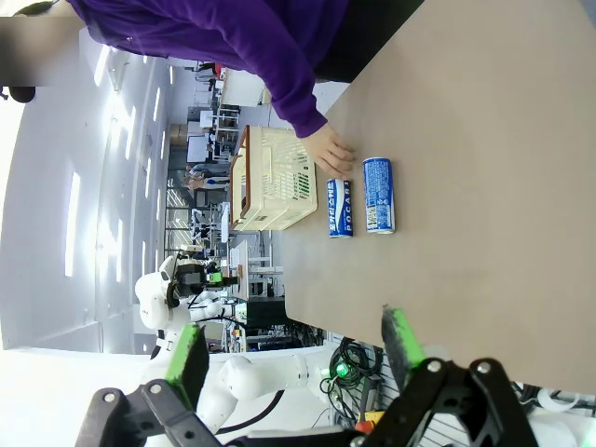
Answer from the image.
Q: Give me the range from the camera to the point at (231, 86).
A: Its depth is about 382.7 centimeters.
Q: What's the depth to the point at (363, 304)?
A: Maybe 71.1 centimeters.
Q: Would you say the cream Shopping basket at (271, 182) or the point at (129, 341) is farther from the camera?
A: That's the point at (129, 341).
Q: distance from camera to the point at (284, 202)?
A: 91.1 centimeters.
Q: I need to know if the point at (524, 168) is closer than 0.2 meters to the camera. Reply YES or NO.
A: NO
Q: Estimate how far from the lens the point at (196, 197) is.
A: About 508.5 centimeters.
